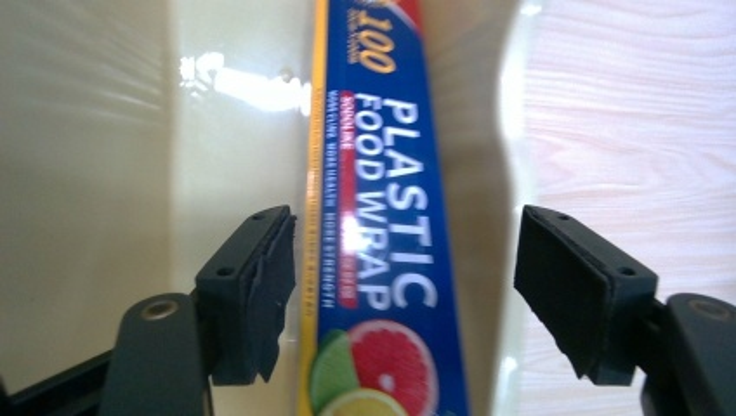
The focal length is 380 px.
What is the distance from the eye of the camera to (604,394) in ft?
1.142

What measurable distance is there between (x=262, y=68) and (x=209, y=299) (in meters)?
0.212

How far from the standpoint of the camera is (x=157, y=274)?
0.222 meters

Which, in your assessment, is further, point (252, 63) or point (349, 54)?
point (252, 63)

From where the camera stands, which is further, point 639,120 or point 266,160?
point 639,120

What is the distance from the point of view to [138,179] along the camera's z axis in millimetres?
199

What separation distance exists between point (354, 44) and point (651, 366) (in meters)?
0.147

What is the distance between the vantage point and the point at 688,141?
1.079 feet

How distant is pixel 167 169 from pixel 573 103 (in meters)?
0.301

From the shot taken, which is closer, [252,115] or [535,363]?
[252,115]

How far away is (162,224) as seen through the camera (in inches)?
9.01

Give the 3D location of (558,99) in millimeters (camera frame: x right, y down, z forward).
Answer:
(149, -86, 295)

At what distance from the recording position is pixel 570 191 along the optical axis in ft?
1.015

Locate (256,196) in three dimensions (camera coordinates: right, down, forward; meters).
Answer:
(-0.076, -0.008, 0.255)

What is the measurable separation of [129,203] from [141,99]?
0.057 metres

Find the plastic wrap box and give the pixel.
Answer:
(377, 215)

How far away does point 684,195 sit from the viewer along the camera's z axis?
337 millimetres

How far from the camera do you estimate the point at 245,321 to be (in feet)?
0.229
